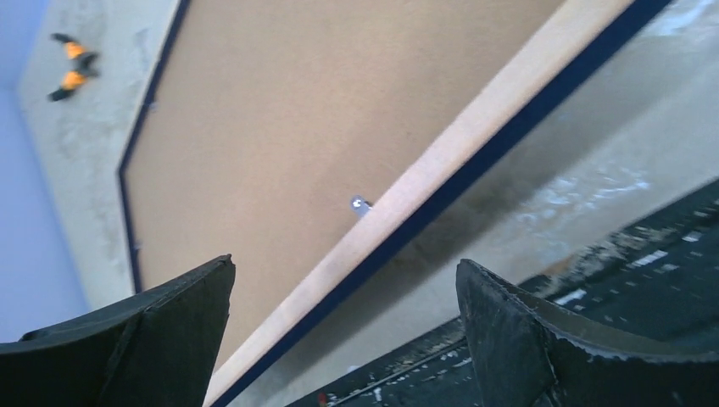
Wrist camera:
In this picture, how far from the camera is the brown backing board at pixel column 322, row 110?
Maybe 27.7 cm.
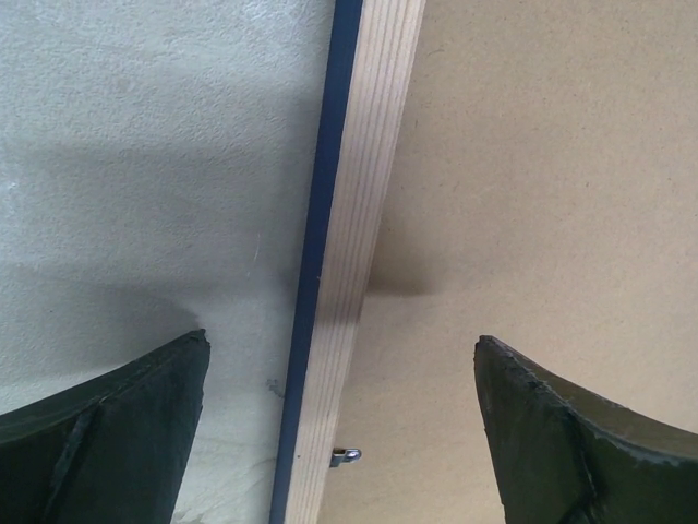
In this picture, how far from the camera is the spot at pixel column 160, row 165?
Maybe 12.1 cm.
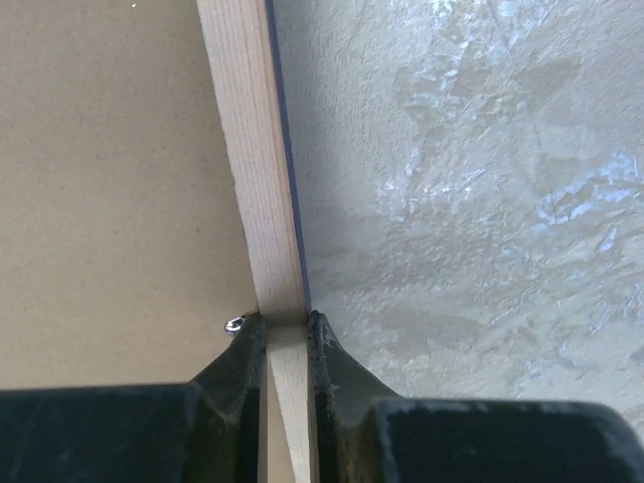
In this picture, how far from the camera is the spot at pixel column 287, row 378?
Maybe 14.7 cm.
